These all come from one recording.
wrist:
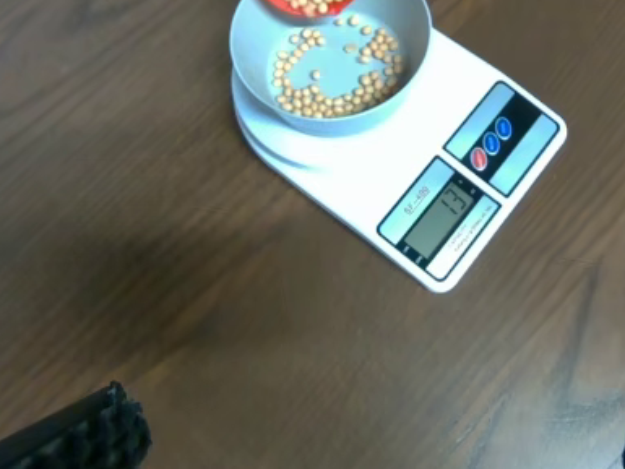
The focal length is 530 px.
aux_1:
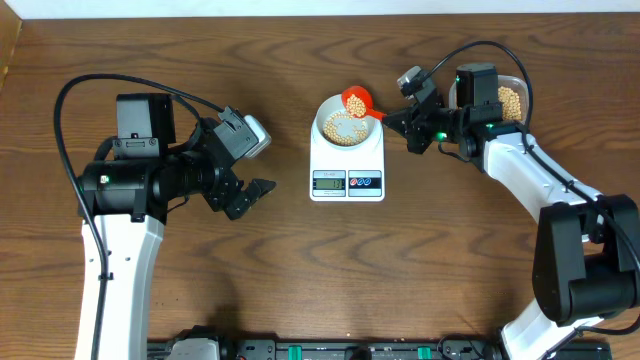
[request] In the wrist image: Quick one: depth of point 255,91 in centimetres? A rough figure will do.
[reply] 31 centimetres.
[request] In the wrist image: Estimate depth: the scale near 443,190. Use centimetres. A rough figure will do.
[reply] 34 centimetres.
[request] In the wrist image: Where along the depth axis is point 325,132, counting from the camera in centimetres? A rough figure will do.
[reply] 32 centimetres.
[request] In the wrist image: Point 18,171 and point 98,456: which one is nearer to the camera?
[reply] Point 98,456.
